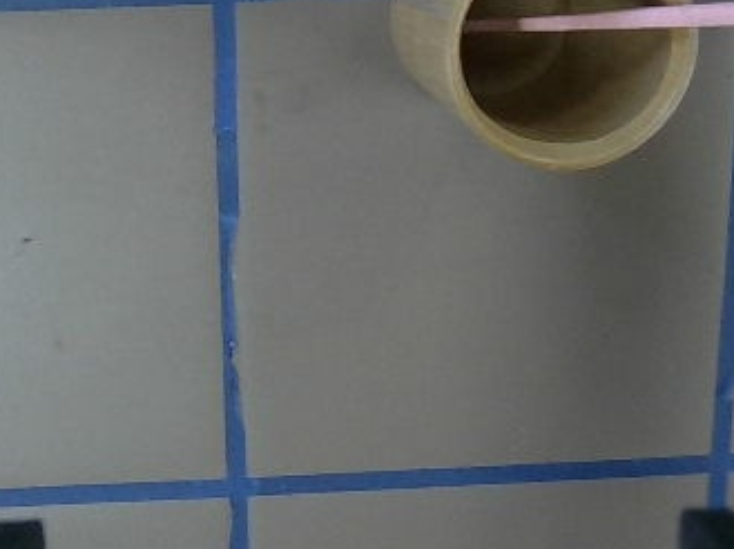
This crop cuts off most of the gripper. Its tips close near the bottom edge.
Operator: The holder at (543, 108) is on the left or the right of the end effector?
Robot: Right
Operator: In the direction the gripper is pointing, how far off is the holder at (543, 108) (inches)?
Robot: ~10.4 inches
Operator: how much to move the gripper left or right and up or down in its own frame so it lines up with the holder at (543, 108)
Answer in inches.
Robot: Right 3.7 inches, up 2.2 inches
